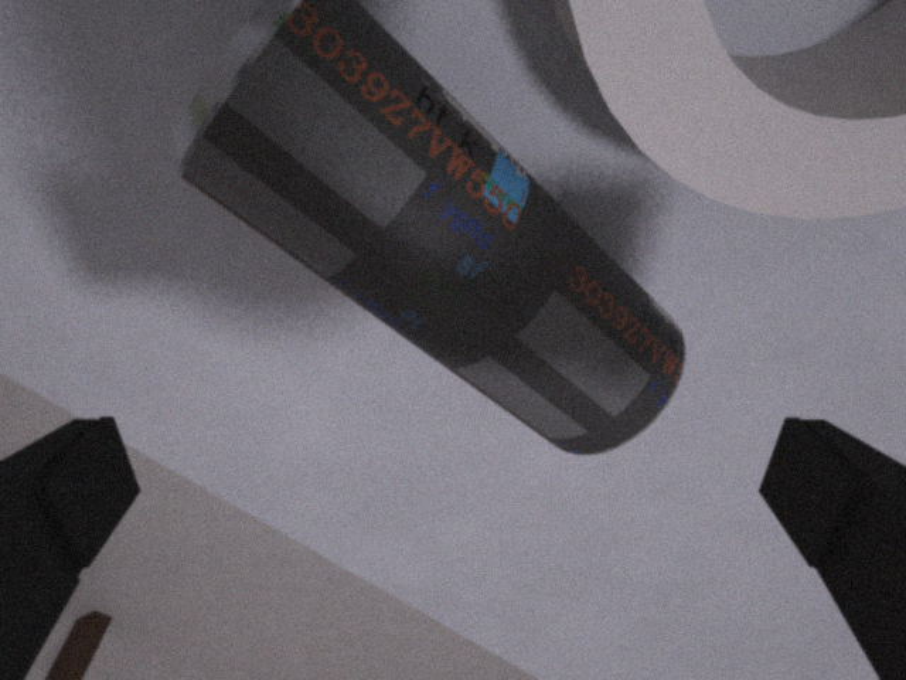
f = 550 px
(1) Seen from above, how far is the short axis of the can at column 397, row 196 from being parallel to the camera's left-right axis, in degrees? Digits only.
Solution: 49
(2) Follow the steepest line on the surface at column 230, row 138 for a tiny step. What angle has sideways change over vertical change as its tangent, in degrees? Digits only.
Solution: 90
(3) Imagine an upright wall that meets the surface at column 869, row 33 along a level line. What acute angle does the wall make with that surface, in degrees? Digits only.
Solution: 0
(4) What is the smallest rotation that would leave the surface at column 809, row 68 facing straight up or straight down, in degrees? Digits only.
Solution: 90
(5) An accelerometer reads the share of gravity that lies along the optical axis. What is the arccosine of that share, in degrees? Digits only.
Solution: 40
